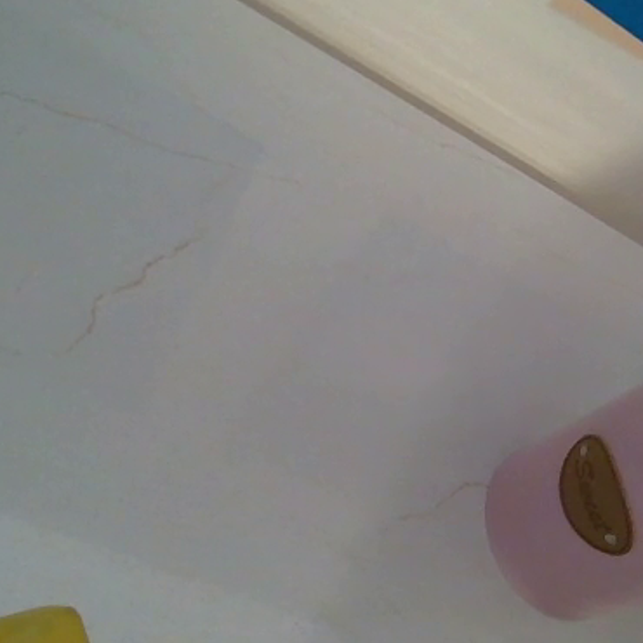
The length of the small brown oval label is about 5.2 cm.
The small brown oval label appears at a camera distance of 32.3 cm.
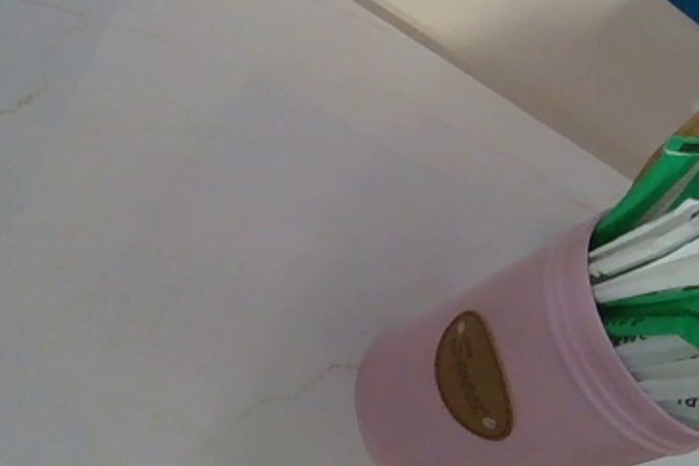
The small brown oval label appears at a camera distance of 33.0 cm.
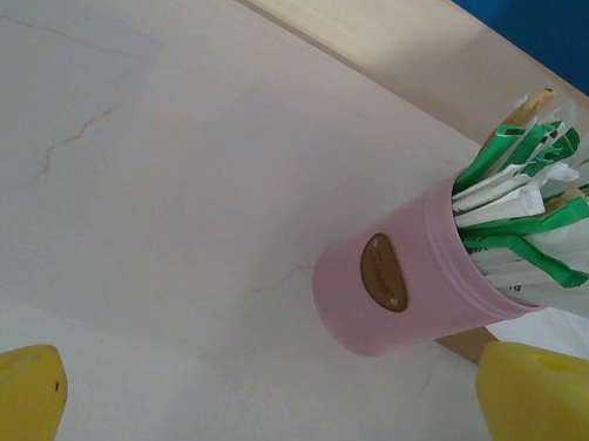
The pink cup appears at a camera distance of 33.3 cm.
